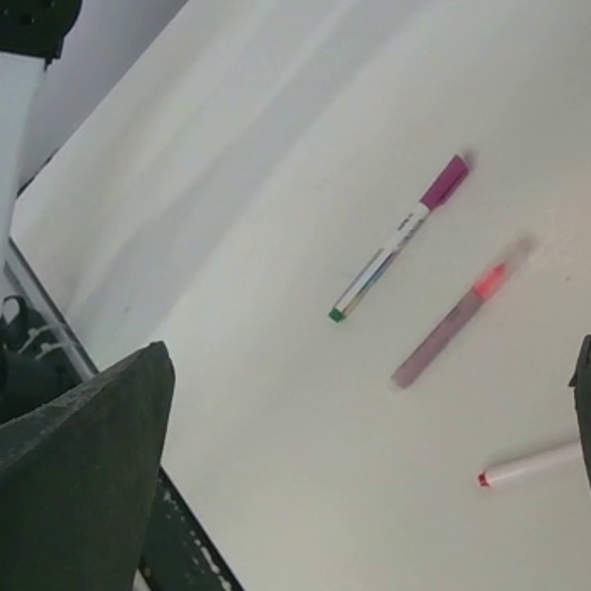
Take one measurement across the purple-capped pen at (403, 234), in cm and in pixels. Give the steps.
Real span ~ 14.2 cm
Edges: (334, 321), (465, 159)
Span in the image = sqrt((465 - 334)**2 + (321 - 159)**2) = 208 px
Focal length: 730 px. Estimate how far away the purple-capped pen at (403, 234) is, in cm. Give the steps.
Depth = focal length * real span / span in the image = 730 * 14.2 / 208 = 49.8 cm
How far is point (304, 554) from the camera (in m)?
0.45
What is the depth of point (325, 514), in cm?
45.2
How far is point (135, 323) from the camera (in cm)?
59.2
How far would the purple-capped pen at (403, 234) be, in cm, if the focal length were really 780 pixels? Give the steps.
Depth = focal length * real span / span in the image = 780 * 14.2 / 208 = 53.2 cm
